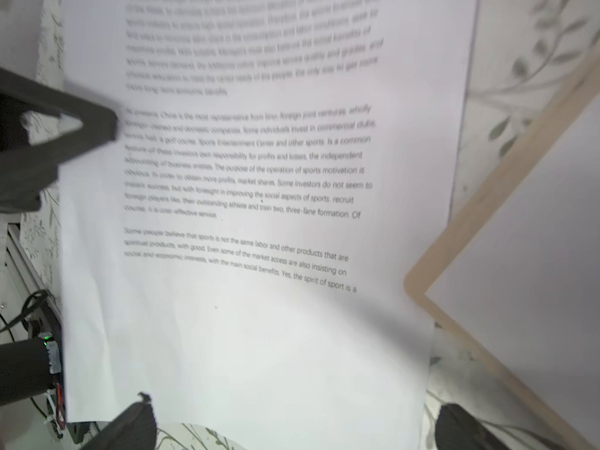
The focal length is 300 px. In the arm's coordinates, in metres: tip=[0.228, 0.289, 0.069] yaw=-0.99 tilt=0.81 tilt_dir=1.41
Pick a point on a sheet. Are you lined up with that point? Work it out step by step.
Sheet: pixel (251, 223)
Going straight down, the gripper lands at: (362, 374)
Gap right in the picture: about -0.063 m
Gap up in the picture: about 0.069 m
Picture right, in the arm's axes = (cos(yaw), sin(yaw)) = (cos(-0.99), sin(-0.99)) = (0.549, -0.836)
Picture up, in the arm's axes = (-sin(yaw), cos(yaw)) = (0.836, 0.549)
Move = gap right * picture right + gap up * picture up = -0.063 * (0.549, -0.836) + 0.069 * (0.836, 0.549) = (0.023, 0.091) m
Goal = tip + move = (0.228, 0.289) + (0.023, 0.091) = (0.251, 0.380) m
Length of the move = sqrt(0.023^2 + 0.091^2) = 0.094 m
Lined up (within 0.02 m)? 0.094 >= 0.02, so no
